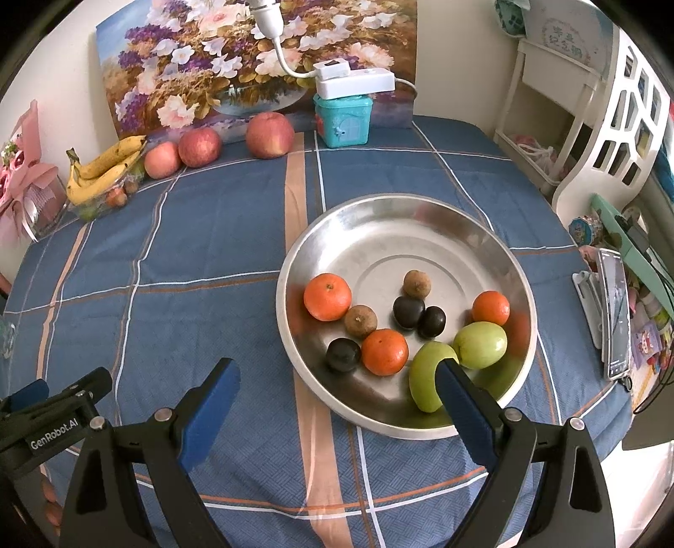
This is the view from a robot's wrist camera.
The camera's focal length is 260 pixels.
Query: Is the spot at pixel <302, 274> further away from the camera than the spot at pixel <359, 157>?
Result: No.
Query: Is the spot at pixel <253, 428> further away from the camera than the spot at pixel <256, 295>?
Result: No.
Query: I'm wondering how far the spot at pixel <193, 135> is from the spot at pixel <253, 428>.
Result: From the spot at pixel <253, 428> to the spot at pixel <193, 135> it is 0.443 m.
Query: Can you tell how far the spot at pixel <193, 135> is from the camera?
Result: The photo places the spot at pixel <193, 135> at a depth of 0.335 m.
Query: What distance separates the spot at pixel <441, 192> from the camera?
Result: The spot at pixel <441, 192> is at a depth of 0.323 m.
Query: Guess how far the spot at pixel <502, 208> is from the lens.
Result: The z-distance from the camera to the spot at pixel <502, 208> is 0.315 m.
